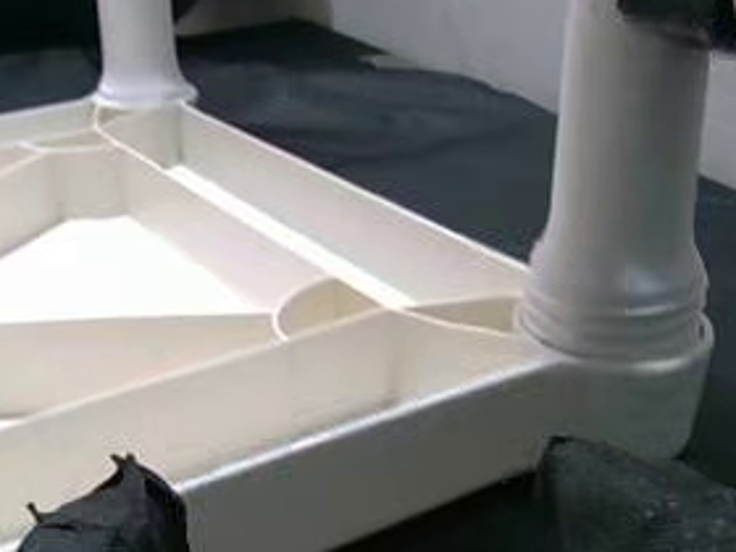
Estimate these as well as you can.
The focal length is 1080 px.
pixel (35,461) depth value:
9.4 in
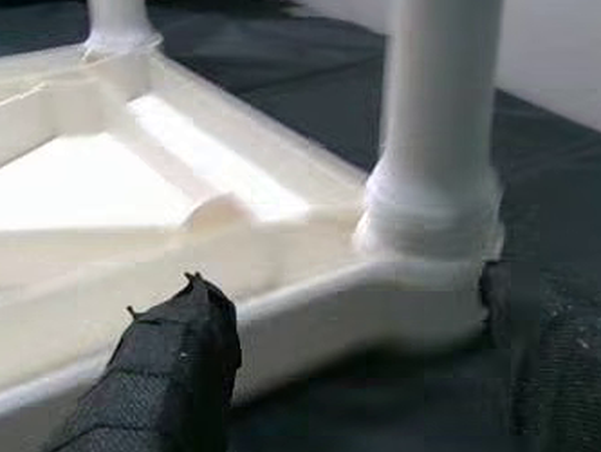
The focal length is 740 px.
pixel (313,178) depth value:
13.5 in
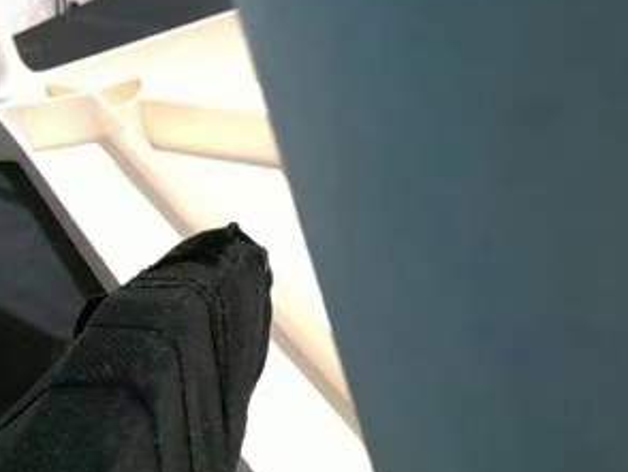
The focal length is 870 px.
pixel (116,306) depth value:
3.3 in
